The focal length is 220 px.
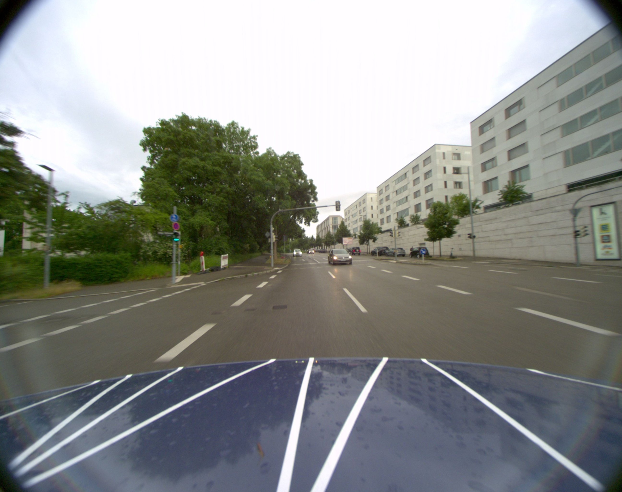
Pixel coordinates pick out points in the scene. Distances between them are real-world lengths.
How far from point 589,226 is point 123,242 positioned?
121 ft

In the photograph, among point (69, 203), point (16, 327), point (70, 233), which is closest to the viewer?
point (16, 327)

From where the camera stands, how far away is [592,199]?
18.4m

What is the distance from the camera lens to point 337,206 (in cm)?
2084

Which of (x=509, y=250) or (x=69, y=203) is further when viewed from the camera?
(x=509, y=250)

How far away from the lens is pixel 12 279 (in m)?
9.54

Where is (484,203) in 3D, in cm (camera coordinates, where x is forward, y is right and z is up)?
(3317, 2617, 679)

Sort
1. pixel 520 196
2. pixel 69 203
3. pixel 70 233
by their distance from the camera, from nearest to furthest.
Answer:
pixel 70 233, pixel 69 203, pixel 520 196

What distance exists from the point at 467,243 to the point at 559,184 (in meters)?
10.8

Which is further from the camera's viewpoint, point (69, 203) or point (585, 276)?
point (69, 203)

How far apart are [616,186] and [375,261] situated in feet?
62.7

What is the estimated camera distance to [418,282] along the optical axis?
9.17 m

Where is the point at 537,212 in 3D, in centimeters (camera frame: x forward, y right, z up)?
(2238, 2304, 373)

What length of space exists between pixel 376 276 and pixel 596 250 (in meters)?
21.5

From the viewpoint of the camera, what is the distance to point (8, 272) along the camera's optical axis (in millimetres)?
9598

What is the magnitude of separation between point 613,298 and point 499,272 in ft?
20.5

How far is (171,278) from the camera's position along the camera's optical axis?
13864 mm

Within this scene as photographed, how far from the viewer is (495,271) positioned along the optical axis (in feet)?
40.6

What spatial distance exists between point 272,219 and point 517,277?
66.4 feet

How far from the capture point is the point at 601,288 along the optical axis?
7342 mm

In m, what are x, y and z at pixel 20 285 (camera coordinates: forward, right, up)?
(9.66, -12.90, -1.62)

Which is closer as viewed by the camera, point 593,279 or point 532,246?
point 593,279

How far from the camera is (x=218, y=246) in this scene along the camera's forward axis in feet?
64.3
